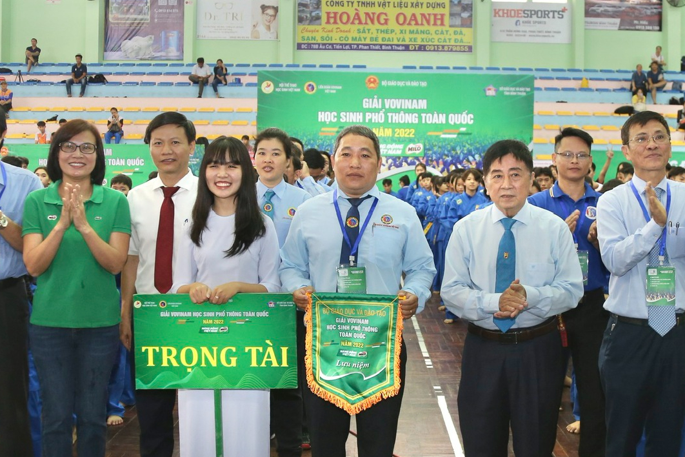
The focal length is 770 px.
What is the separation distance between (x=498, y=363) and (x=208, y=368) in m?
1.17

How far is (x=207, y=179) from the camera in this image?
328 cm

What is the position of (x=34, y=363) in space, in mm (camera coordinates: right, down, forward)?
(-1338, 582, 3417)

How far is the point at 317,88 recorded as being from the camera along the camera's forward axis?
422 inches

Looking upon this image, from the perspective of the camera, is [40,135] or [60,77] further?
[60,77]

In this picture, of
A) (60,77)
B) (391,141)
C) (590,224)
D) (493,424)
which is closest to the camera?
(493,424)

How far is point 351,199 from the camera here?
325 centimetres

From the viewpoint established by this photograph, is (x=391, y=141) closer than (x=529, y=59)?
Yes

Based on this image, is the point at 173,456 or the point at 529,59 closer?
the point at 173,456

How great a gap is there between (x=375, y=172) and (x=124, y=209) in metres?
1.15

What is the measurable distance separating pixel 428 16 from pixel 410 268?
19836 mm

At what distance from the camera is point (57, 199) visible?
134 inches

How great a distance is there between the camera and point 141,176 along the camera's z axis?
12823 millimetres

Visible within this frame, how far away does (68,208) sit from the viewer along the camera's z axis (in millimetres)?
3272

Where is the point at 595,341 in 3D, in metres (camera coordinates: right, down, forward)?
(1.40, 0.62, 4.27)

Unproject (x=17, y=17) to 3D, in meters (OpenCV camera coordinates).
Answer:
(-9.76, -6.35, 23.24)

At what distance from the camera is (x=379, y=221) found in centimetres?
324

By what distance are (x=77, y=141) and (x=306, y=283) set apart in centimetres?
120

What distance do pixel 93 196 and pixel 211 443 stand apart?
3.91 feet

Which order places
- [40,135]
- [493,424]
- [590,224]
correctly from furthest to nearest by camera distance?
[40,135] > [590,224] > [493,424]

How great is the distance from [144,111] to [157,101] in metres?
0.57

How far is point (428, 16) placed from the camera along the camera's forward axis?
72.1 ft

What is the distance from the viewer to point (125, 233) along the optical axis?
3470 mm
